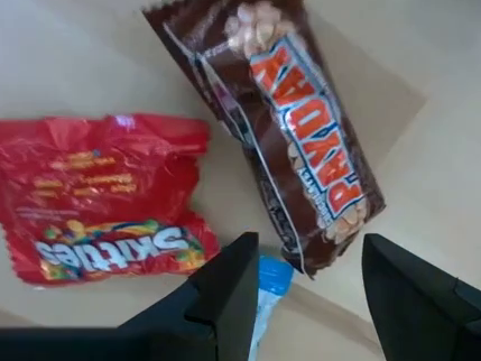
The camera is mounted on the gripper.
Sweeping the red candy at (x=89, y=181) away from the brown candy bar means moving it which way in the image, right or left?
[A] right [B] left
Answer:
B
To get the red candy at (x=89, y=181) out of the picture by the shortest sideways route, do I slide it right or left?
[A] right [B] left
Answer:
B
